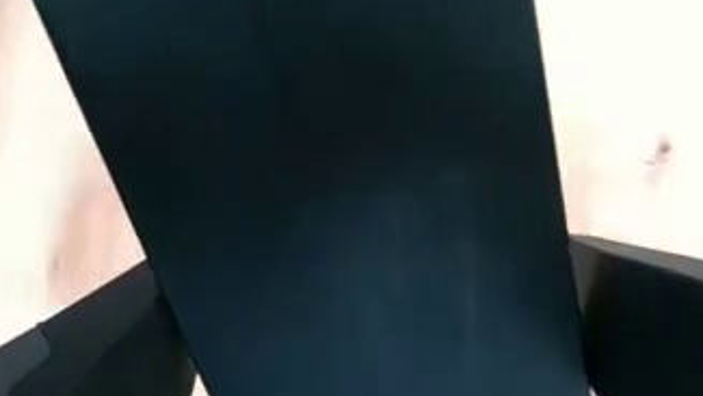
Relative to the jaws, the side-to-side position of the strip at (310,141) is 1.1 centimetres to the left.
